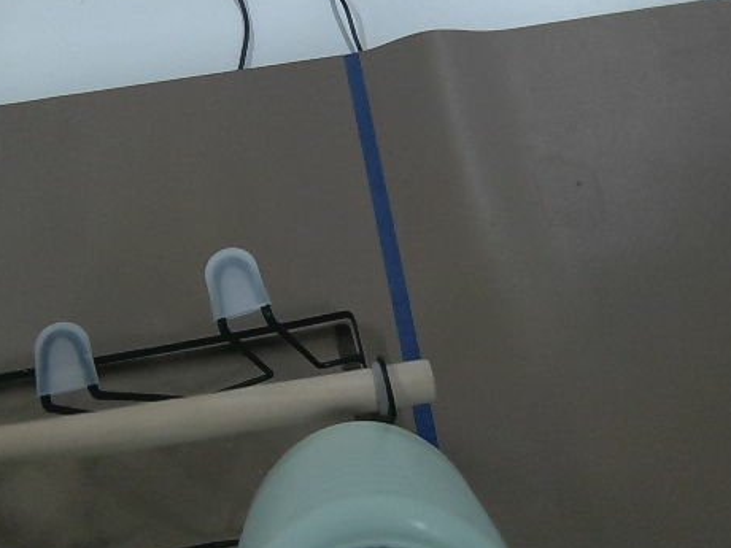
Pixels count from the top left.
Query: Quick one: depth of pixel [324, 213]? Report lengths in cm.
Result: ~44.3 cm
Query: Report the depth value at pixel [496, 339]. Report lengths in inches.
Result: ~16.6 in
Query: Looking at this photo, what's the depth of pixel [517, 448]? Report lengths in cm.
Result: ~40.5 cm
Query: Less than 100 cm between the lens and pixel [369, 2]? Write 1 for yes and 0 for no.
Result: 1
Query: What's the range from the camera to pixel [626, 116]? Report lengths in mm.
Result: ~468 mm
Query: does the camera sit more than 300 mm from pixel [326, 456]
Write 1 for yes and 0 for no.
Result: 0
